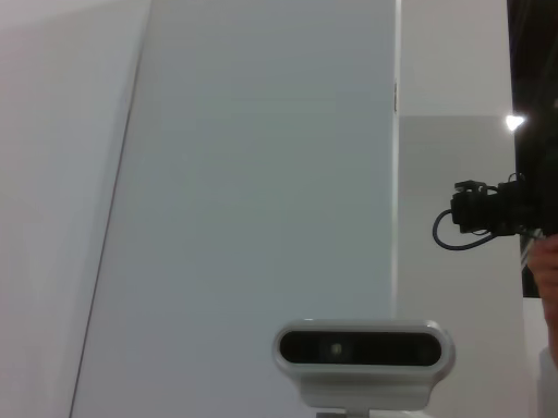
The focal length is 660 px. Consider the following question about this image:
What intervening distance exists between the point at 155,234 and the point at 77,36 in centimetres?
26.3

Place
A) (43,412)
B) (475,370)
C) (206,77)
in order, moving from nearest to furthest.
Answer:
(43,412) → (206,77) → (475,370)

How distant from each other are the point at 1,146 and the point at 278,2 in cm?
50.0

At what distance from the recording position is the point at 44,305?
2.384ft

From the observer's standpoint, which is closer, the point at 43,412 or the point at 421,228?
the point at 43,412

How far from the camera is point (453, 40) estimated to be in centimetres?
214.8

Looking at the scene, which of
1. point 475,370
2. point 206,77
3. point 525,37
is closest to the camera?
point 206,77

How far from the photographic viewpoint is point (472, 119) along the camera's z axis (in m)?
2.022

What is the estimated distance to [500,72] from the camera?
2083 mm

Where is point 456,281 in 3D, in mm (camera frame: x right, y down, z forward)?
(476, 195, 1810)

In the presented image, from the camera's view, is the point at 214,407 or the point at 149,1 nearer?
the point at 214,407

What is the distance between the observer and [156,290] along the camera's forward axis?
0.826 metres

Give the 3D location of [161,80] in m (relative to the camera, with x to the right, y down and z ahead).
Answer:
(-0.169, -0.187, 0.955)

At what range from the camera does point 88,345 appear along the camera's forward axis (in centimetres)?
80.7

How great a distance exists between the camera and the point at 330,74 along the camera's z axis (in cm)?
92.9

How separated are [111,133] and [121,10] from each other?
7.04 inches

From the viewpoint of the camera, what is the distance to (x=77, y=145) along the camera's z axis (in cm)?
80.0

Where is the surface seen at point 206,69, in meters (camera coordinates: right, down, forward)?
(-0.104, -0.202, 0.955)

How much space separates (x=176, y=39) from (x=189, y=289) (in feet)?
1.276

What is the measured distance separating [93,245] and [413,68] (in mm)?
1525

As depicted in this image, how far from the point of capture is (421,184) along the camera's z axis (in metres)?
1.947

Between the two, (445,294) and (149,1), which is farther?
(445,294)

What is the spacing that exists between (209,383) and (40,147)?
1.080 ft
